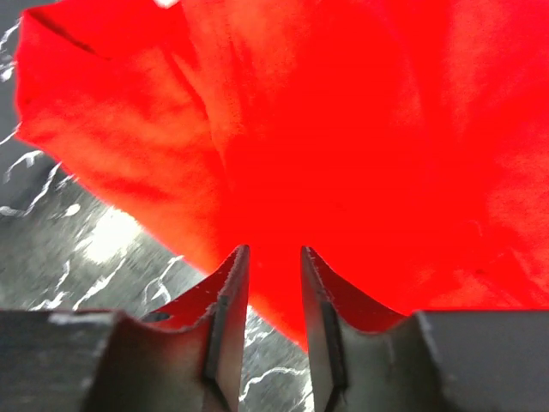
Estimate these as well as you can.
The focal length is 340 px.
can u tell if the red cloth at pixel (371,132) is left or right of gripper Right for the red cloth at pixel (371,132).
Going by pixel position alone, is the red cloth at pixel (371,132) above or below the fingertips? In the image, the red cloth at pixel (371,132) is above the fingertips.
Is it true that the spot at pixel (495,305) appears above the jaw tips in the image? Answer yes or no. No.
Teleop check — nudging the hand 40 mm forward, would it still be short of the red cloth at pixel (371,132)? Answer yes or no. yes
